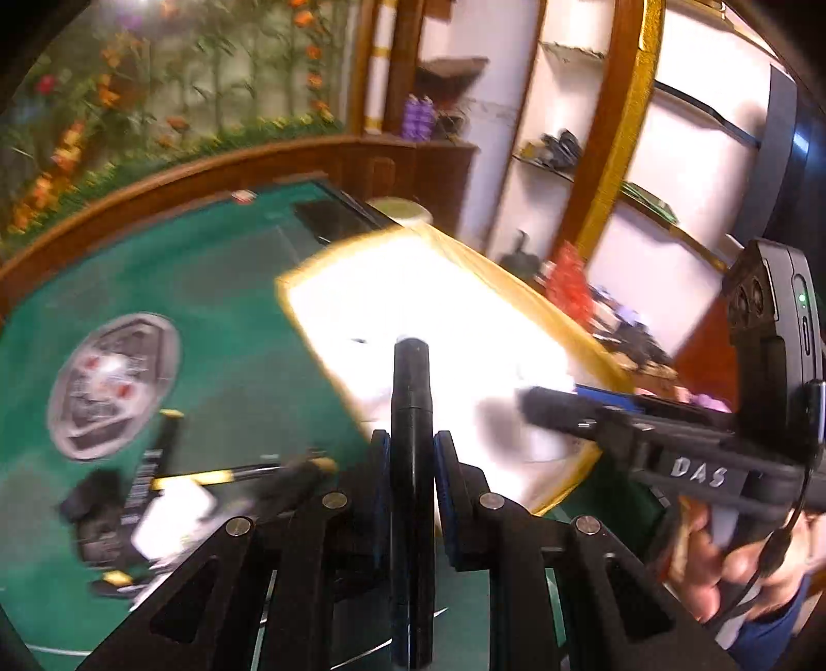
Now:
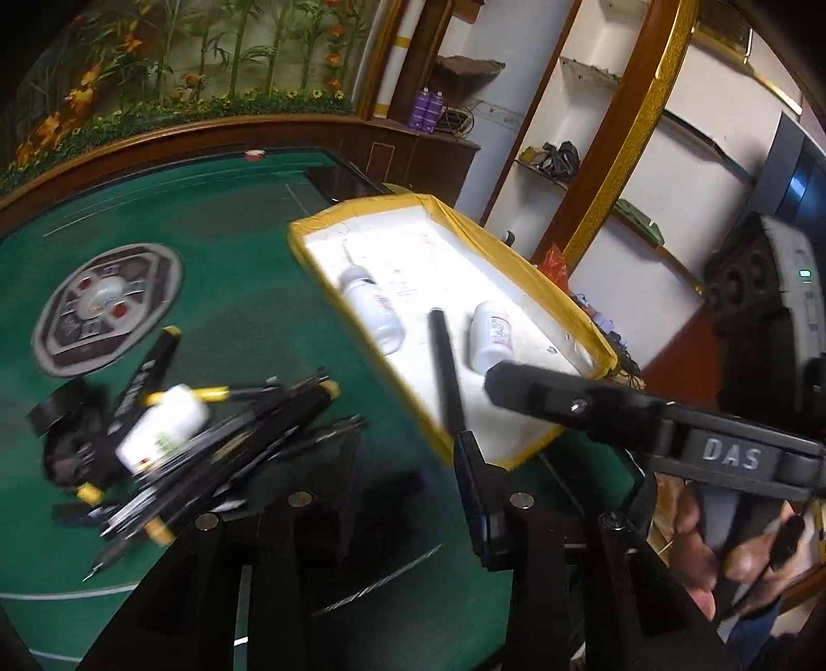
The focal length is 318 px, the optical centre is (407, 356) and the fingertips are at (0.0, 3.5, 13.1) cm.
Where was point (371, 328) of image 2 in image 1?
[361, 393]
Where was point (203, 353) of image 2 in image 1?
[206, 433]
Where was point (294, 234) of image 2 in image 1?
[280, 291]
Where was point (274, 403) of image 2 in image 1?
[273, 485]
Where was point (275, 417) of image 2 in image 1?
[275, 498]
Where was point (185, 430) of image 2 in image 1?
[194, 517]
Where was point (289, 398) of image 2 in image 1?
[287, 478]
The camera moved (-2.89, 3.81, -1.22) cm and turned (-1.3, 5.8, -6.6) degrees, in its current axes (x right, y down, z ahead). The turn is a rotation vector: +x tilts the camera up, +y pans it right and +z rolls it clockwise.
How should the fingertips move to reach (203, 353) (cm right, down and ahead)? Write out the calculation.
In image 1: (206, 433)
Lens distortion: too large to triangulate
Depth by eye ≈ 20.5 cm
Right of the camera ≈ -15.5 cm
Down from the camera ≈ -0.2 cm
Offset = (right, down, depth) - fingertips = (-15.5, -0.2, 20.5) - (0.0, 3.5, 13.1) = (-15.5, -3.7, 7.4) cm
Would closing now pinch that exact spot? no
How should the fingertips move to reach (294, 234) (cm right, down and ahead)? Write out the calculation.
In image 1: (280, 291)
Lens distortion: too large to triangulate
Depth by eye ≈ 28.1 cm
Right of the camera ≈ -11.2 cm
Down from the camera ≈ -12.0 cm
Offset = (right, down, depth) - fingertips = (-11.2, -12.0, 28.1) - (0.0, 3.5, 13.1) = (-11.2, -15.5, 15.0) cm
Would closing now pinch that exact spot? no
